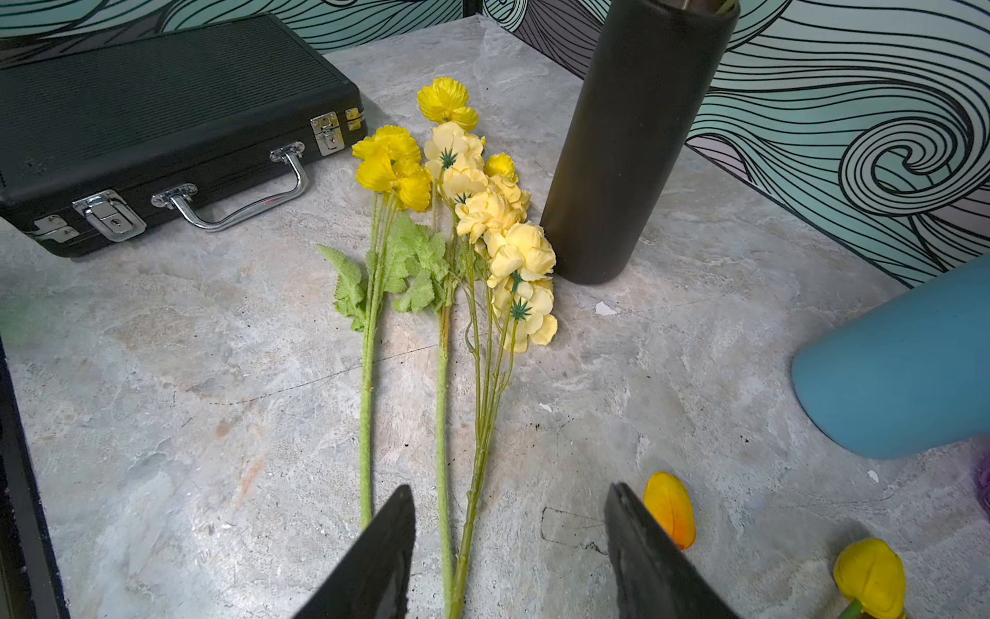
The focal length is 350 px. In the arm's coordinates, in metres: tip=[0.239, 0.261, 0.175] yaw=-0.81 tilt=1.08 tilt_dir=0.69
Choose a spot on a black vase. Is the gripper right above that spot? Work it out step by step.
Black vase: pixel (661, 46)
Spot straight below the gripper: (472, 542)
Error right in the image ≈ 0.084 m
Error up in the image ≈ 0.217 m
Image right, in the arm's axes = (cos(yaw), sin(yaw)) = (cos(-0.81), sin(-0.81)) = (0.689, -0.724)
Image up, in the arm's axes = (-sin(yaw), cos(yaw)) = (0.724, 0.689)
Move = error right * image right + error up * image up = 0.084 * (0.689, -0.724) + 0.217 * (0.724, 0.689) = (0.215, 0.089) m
Goal = tip + move = (0.239, 0.261) + (0.215, 0.089) = (0.454, 0.350) m
Length of the move = sqrt(0.215^2 + 0.089^2) = 0.233 m
Lined up (within 0.02 m)? 0.233 >= 0.02, so no
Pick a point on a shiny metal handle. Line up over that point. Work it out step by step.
Shiny metal handle: pixel (173, 198)
Spot straight below the gripper: (472, 542)
Error right in the image ≈ -0.289 m
Error up in the image ≈ 0.239 m
Image right, in the arm's axes = (cos(yaw), sin(yaw)) = (cos(-0.81), sin(-0.81)) = (0.689, -0.724)
Image up, in the arm's axes = (-sin(yaw), cos(yaw)) = (0.724, 0.689)
Move = error right * image right + error up * image up = -0.289 * (0.689, -0.724) + 0.239 * (0.724, 0.689) = (-0.026, 0.374) m
Goal = tip + move = (0.239, 0.261) + (-0.026, 0.374) = (0.213, 0.635) m
Length of the move = sqrt((-0.026)^2 + 0.374^2) = 0.375 m
Lined up already (within 0.02 m)? 0.375 >= 0.02, so no
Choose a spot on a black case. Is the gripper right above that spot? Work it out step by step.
Black case: pixel (139, 117)
Spot straight below the gripper: (472, 542)
Error right in the image ≈ -0.324 m
Error up in the image ≈ 0.293 m
Image right, in the arm's axes = (cos(yaw), sin(yaw)) = (cos(-0.81), sin(-0.81)) = (0.689, -0.724)
Image up, in the arm's axes = (-sin(yaw), cos(yaw)) = (0.724, 0.689)
Move = error right * image right + error up * image up = -0.324 * (0.689, -0.724) + 0.293 * (0.724, 0.689) = (-0.011, 0.436) m
Goal = tip + move = (0.239, 0.261) + (-0.011, 0.436) = (0.228, 0.697) m
Length of the move = sqrt((-0.011)^2 + 0.436^2) = 0.436 m
Lined up (within 0.02 m)? 0.436 >= 0.02, so no
